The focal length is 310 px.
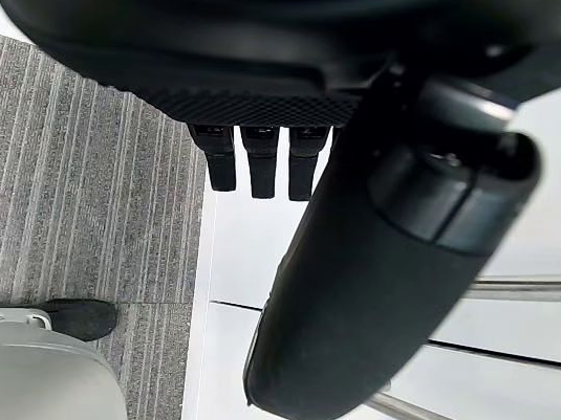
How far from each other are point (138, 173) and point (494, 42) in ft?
2.113

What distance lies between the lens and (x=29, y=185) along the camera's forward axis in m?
0.524

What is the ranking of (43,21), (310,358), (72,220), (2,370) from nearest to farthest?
(43,21), (310,358), (2,370), (72,220)

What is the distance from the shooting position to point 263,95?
0.072 metres

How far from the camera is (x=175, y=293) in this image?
606mm

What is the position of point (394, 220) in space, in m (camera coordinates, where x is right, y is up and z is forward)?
(0.019, -0.002, 0.051)

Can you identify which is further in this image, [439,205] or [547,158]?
[547,158]

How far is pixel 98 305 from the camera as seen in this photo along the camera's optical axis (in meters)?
0.526

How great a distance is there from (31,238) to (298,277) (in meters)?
0.610

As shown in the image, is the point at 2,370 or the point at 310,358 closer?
the point at 310,358

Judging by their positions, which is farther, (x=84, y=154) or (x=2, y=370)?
(x=84, y=154)

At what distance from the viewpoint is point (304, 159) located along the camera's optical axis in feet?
0.449

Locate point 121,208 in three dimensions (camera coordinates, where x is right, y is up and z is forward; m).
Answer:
(-0.297, 0.002, 0.584)

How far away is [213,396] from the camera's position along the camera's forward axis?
1.521 ft

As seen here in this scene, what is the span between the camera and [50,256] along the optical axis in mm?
521

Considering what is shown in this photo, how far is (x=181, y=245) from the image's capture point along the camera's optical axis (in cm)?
62.7

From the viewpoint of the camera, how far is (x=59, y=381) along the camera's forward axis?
155 mm

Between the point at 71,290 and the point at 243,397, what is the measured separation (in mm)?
353

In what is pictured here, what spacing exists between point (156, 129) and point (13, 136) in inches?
9.14

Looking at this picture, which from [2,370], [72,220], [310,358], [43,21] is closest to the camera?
[43,21]

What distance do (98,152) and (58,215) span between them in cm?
13.2

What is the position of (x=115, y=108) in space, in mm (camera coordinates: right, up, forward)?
(-317, 196, 608)

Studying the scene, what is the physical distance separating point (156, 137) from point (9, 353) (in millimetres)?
537
